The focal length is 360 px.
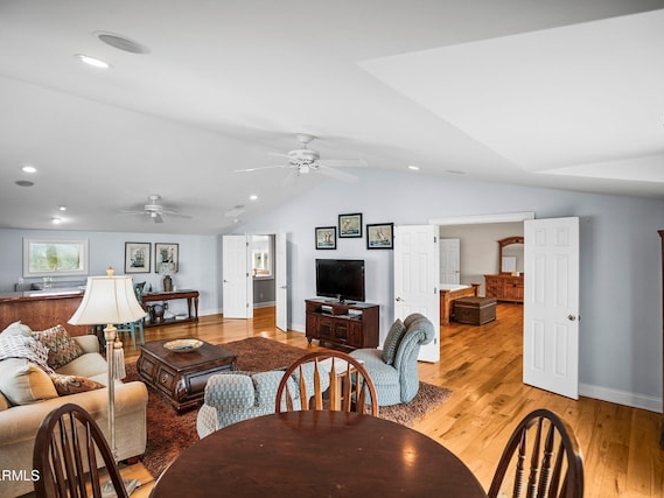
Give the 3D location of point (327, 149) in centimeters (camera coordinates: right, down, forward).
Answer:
(-5, -107, 386)

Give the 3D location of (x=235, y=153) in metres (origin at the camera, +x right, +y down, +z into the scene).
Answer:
(-1.34, -1.32, 4.92)

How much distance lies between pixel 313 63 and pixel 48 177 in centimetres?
454

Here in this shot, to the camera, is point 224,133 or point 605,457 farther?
point 224,133

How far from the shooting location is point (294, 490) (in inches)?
42.0

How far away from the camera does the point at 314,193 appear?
6809 millimetres

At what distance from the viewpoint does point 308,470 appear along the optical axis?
1169mm

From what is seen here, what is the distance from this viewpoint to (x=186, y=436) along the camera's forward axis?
2.98 metres

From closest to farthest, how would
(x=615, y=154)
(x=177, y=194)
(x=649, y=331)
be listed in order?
(x=615, y=154) < (x=649, y=331) < (x=177, y=194)

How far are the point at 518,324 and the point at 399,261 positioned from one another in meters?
3.47

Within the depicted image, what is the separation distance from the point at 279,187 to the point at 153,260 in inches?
138

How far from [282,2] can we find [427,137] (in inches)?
66.1

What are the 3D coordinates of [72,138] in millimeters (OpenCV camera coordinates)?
(-2824, -1208, 3818)

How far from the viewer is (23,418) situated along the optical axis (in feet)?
7.06

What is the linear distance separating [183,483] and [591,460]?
306 centimetres

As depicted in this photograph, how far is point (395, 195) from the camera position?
5659mm

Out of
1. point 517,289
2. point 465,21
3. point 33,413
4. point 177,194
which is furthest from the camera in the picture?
point 517,289

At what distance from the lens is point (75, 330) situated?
18.5 ft

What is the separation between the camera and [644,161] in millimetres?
2730

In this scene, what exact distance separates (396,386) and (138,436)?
2.26 metres

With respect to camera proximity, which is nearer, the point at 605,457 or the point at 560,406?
the point at 605,457

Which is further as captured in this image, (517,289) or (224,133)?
(517,289)

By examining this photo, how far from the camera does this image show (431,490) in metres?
1.08
